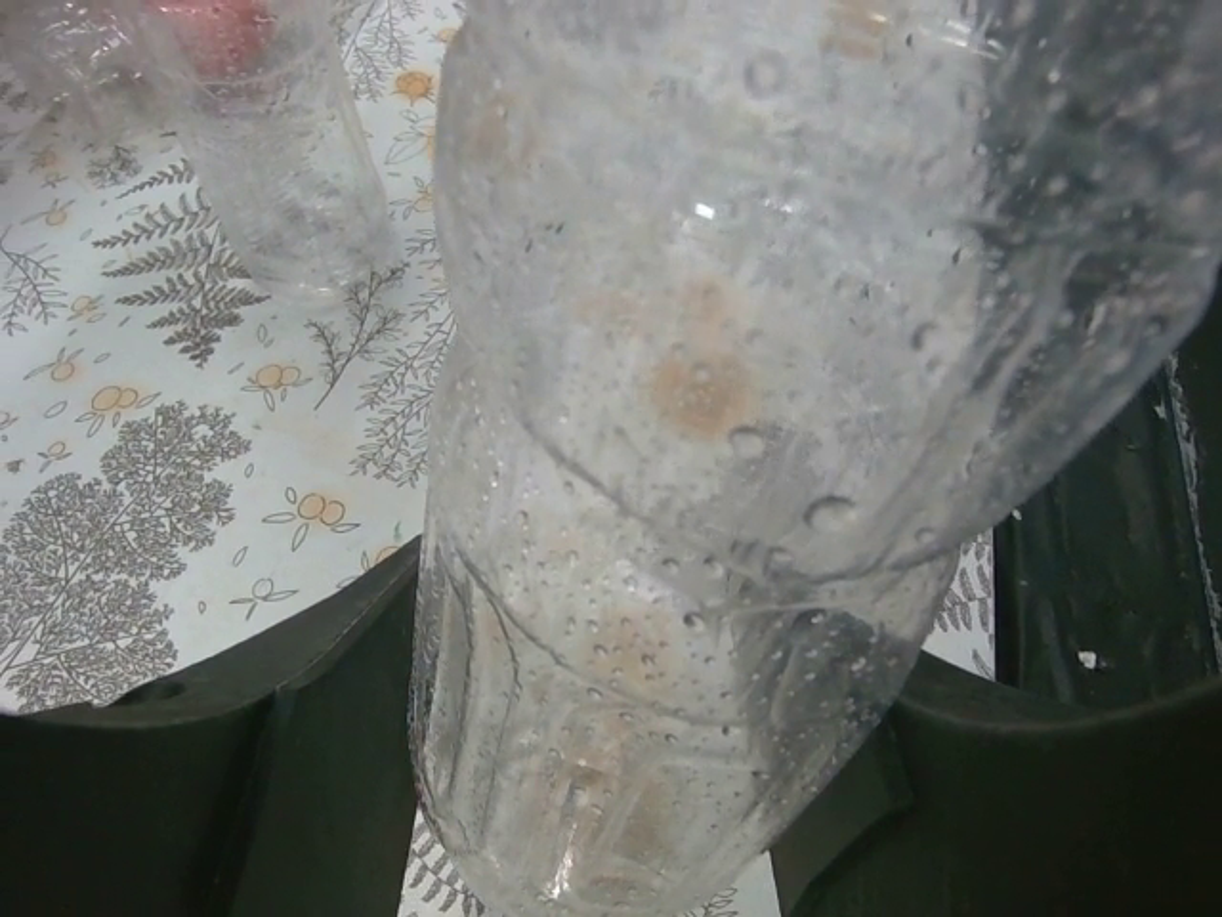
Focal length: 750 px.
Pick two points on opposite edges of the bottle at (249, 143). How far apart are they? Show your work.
True size ≈ 5.7 cm
Endpoints: (192, 160), (355, 112)
Size in the image = sqrt((355 - 192)^2 + (160 - 112)^2) = 170 px
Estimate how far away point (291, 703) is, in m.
0.075
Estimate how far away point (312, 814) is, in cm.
8.0
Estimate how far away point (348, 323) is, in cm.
29.7
